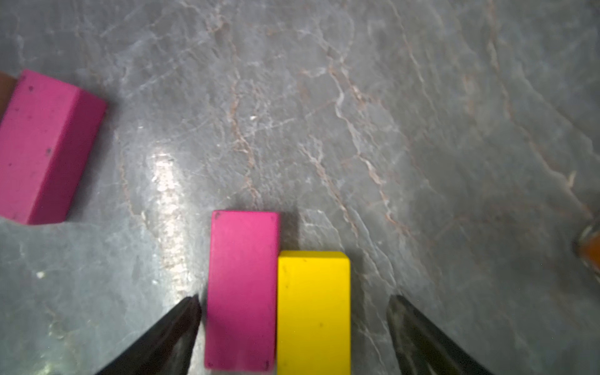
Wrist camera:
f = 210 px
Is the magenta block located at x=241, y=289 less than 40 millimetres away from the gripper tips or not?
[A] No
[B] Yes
B
